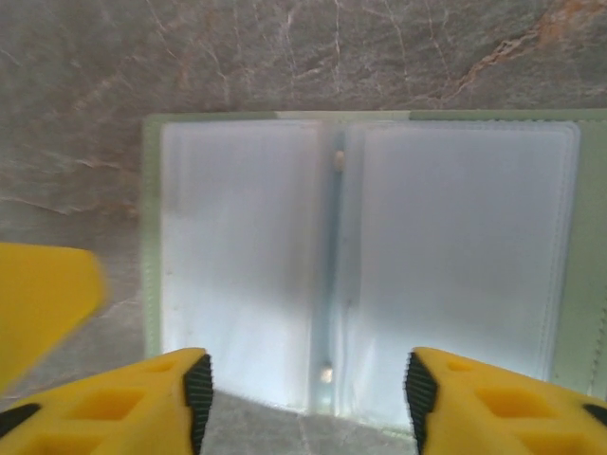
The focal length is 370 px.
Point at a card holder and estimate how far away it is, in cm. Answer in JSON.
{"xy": [360, 256], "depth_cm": 11.6}
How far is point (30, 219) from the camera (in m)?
0.178
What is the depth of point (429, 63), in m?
0.110
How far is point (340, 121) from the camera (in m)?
0.121
